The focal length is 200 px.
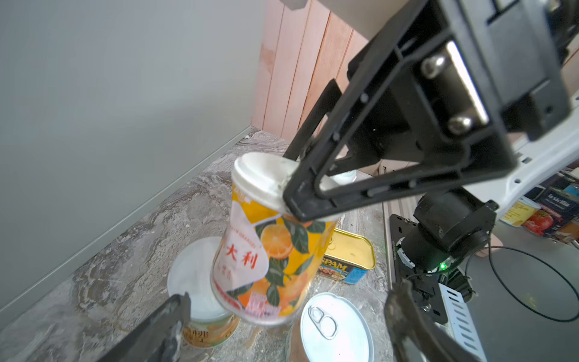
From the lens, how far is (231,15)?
13.08 inches

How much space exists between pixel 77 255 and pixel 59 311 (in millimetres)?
53

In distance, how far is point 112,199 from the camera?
9.96 inches

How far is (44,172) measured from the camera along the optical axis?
180 millimetres

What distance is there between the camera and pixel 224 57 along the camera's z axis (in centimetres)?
35.6

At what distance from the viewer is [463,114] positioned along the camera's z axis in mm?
71

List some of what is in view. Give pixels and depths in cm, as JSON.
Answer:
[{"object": "flat gold tin", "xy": [347, 257], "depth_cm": 28.8}, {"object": "pull-tab can", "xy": [332, 325], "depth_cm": 20.8}, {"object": "orange can", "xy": [269, 260], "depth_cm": 9.8}]

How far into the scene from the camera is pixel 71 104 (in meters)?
0.179

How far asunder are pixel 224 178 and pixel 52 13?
0.294 meters

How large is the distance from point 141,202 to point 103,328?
0.489 feet

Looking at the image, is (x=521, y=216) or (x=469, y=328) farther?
(x=521, y=216)

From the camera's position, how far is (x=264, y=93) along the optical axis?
0.646 meters

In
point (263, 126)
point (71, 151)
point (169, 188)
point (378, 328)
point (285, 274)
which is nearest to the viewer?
point (285, 274)

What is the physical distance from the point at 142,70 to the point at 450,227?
432 millimetres

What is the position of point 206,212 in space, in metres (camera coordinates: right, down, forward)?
(-0.132, 0.042, 0.347)

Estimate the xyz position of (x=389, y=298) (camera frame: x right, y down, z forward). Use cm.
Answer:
(4.8, 4.7, 9.2)

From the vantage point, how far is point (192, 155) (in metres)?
0.377

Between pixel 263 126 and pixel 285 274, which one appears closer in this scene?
pixel 285 274
